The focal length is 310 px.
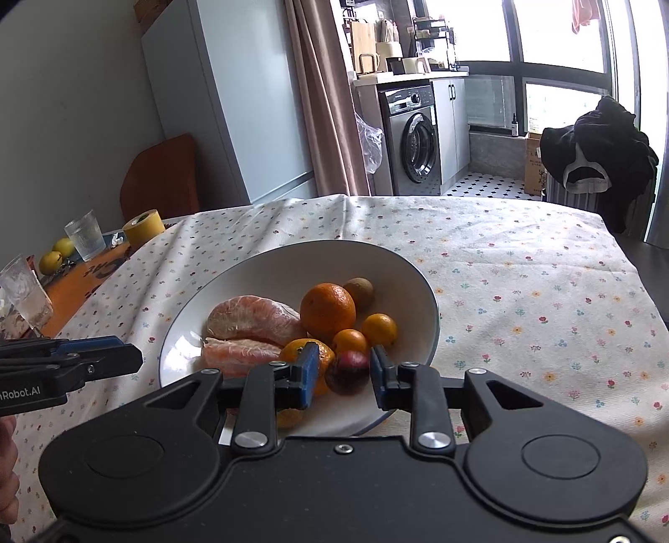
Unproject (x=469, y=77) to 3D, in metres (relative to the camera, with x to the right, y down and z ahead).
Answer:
(1.085, -1.703, 2.125)

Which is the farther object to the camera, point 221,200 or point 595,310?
point 221,200

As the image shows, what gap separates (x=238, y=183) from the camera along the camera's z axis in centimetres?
98.0

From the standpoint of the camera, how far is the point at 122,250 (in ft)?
1.729

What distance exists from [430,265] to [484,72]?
2.649 m

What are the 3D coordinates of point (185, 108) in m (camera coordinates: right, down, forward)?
(-0.583, -0.619, 0.927)

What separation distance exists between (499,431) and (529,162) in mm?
2418

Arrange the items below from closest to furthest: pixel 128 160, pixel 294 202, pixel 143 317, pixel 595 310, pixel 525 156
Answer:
pixel 595 310 < pixel 143 317 < pixel 294 202 < pixel 128 160 < pixel 525 156

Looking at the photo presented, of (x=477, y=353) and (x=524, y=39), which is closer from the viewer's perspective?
(x=477, y=353)

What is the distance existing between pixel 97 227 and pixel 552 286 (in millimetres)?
828

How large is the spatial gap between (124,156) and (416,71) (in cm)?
167.8

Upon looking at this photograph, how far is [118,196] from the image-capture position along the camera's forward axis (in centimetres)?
106.5

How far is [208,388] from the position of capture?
0.077 meters

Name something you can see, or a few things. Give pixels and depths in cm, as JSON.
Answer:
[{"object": "dark red fruit", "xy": [348, 371], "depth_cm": 12.6}, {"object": "kiwi", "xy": [359, 288], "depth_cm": 24.1}, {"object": "white bowl", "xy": [401, 267], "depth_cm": 24.1}]

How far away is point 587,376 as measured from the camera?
0.518 ft

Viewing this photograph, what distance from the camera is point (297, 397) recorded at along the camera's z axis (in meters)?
0.091

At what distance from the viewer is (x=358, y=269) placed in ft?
0.883

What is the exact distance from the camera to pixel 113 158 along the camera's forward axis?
992mm
